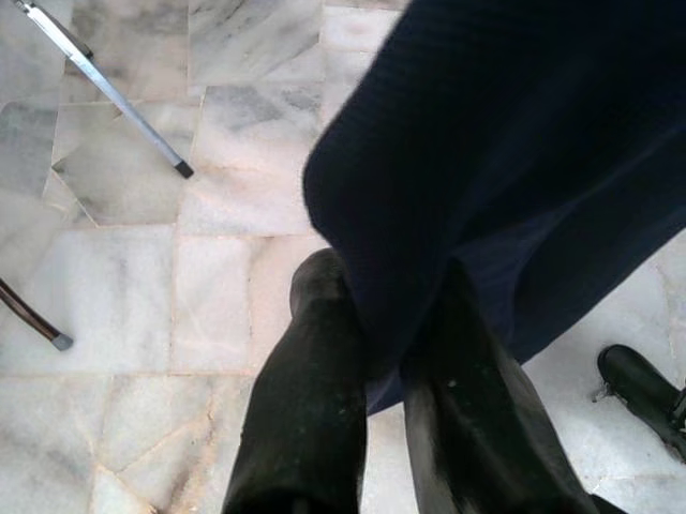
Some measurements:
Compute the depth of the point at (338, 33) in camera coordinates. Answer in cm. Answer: about 93.3 cm
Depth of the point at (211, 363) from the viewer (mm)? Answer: about 717 mm
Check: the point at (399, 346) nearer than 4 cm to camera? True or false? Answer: false
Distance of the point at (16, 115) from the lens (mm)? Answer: about 963 mm
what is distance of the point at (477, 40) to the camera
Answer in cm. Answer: about 6.7 cm
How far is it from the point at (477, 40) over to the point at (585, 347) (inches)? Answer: about 28.2 in
